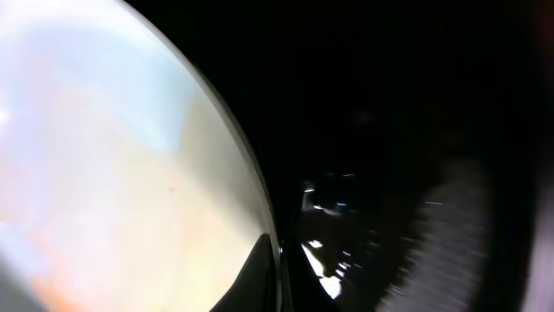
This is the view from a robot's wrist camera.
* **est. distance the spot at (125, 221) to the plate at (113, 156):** 3.0 cm
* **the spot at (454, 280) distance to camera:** 11.9 cm
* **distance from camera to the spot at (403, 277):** 12.2 cm
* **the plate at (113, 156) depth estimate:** 11.8 cm
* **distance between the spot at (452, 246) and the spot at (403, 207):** 2.6 cm
